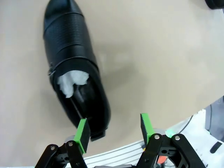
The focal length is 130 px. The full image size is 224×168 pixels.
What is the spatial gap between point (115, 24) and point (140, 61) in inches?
3.63

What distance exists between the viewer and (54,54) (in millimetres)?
170

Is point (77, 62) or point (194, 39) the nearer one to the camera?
point (77, 62)

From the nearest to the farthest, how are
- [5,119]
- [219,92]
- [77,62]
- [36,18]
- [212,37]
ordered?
[77,62] → [36,18] → [5,119] → [212,37] → [219,92]

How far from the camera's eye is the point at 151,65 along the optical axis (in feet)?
0.877

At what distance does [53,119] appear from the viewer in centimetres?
25.7

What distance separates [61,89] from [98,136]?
91 mm

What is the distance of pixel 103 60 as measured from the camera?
0.250 meters

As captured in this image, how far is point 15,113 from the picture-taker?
0.240 meters

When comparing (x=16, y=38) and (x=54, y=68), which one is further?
(x=16, y=38)

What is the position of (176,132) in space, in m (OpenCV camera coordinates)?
(0.266, 0.196, 0.461)

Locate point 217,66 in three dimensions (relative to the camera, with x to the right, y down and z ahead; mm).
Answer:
(335, -63, 302)

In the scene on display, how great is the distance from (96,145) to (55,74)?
0.679ft

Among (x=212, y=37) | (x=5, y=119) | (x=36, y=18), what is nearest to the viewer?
(x=36, y=18)

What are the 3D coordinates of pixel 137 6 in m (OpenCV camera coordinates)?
(0.054, -0.175, 0.237)

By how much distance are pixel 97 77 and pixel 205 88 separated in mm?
326

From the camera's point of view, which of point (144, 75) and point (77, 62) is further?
point (144, 75)

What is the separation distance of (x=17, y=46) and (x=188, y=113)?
46.6cm

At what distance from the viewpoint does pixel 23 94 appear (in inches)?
9.29

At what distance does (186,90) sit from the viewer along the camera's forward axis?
0.296m

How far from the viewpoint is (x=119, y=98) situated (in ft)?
0.888

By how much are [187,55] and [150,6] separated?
0.153 meters

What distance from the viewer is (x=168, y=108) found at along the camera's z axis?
0.969 feet
